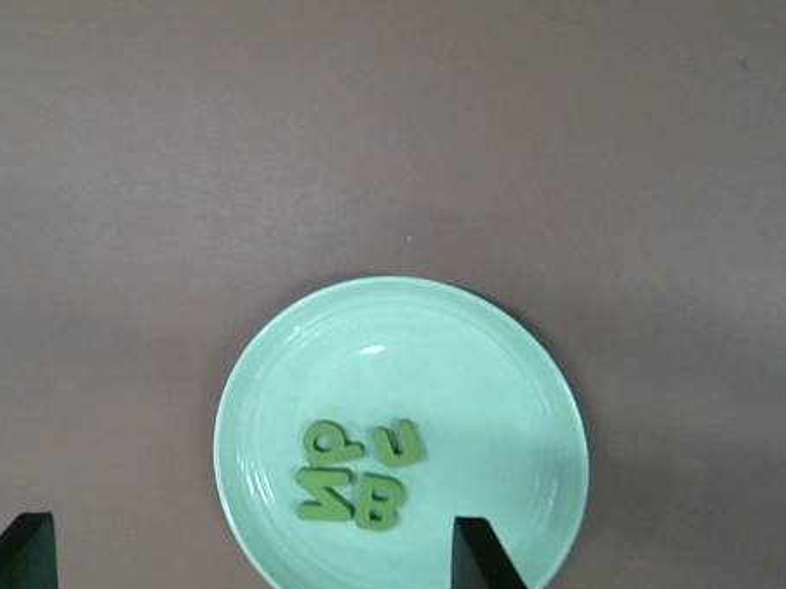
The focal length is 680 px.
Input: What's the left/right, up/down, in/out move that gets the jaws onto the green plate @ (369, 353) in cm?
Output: 5.1 cm to the right, 1.3 cm up, 21.7 cm forward
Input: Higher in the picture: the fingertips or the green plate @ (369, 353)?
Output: the green plate @ (369, 353)
